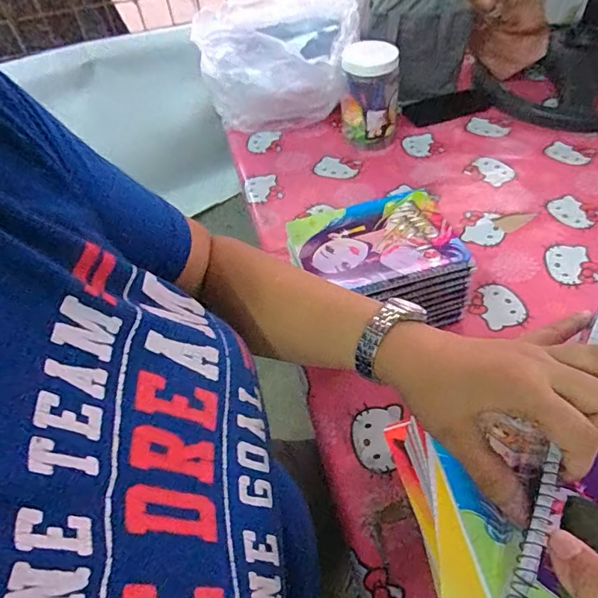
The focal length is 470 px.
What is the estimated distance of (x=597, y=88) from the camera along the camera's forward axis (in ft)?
3.129

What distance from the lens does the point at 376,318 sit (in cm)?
31.6

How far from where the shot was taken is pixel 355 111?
0.902 meters

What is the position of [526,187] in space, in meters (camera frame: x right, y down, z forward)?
(0.388, -0.187, 0.796)

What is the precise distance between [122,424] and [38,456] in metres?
0.043

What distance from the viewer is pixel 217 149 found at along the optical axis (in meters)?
1.085

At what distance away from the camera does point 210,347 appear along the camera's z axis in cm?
29.1

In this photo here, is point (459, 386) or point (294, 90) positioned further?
point (294, 90)

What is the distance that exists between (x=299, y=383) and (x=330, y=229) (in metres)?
0.205

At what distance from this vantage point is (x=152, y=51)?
3.246 ft

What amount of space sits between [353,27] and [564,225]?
528mm

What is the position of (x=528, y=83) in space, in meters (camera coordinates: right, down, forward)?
(0.482, -0.449, 0.997)

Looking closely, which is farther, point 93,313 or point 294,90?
point 294,90

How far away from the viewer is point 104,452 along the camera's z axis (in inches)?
8.41

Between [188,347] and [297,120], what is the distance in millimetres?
765

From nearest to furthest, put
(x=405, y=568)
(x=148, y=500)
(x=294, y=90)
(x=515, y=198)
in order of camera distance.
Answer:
(x=148, y=500) → (x=405, y=568) → (x=515, y=198) → (x=294, y=90)

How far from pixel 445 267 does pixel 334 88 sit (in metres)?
0.486

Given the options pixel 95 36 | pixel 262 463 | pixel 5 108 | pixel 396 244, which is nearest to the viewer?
pixel 5 108

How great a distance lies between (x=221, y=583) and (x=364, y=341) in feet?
0.540

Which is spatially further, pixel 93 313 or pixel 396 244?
pixel 396 244

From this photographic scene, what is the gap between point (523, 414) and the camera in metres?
0.245

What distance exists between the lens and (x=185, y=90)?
1.028m

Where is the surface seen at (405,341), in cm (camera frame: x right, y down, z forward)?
(6.9, 2.8, 29.7)
